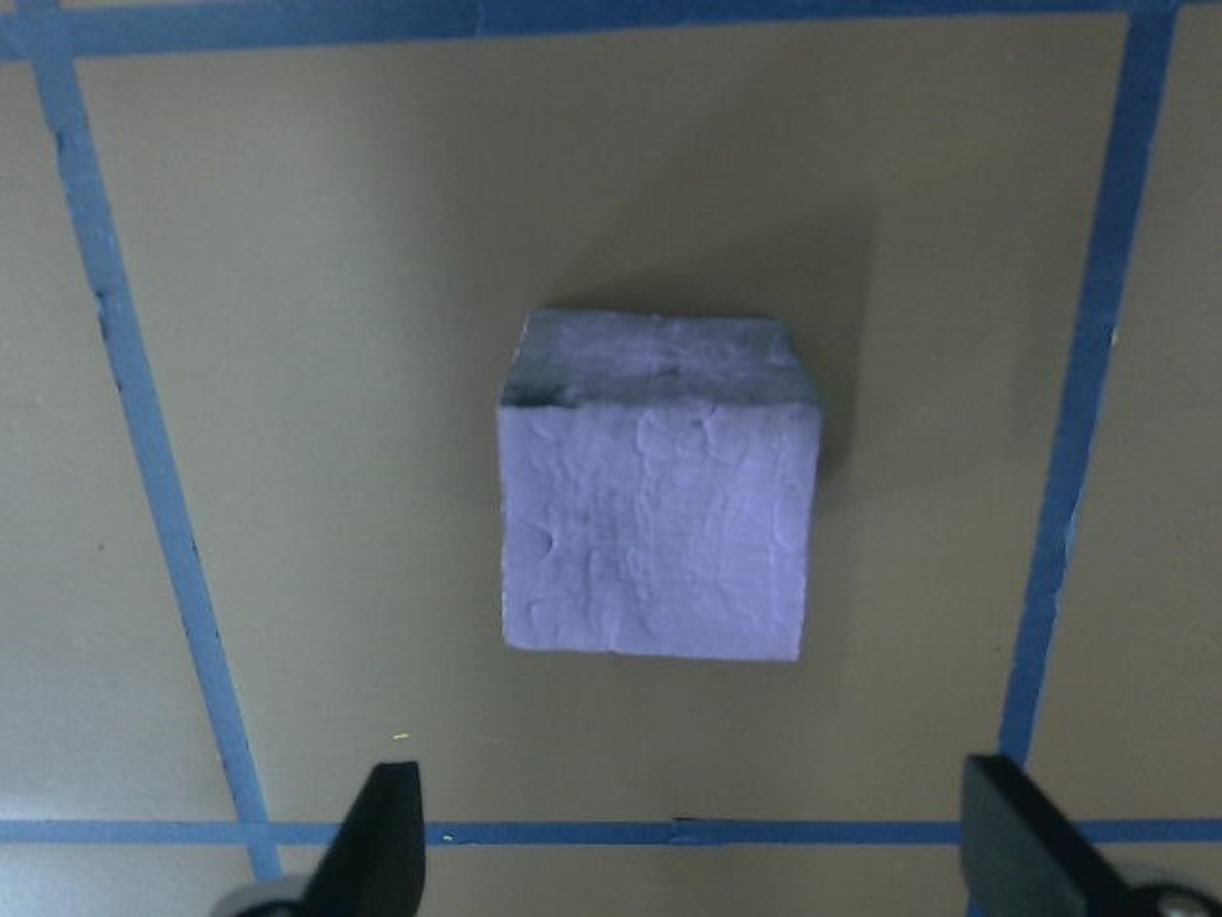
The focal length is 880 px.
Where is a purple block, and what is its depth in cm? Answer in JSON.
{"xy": [659, 438], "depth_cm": 16.4}
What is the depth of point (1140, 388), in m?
0.217
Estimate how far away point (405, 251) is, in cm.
21.0
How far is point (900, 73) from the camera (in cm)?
19.1
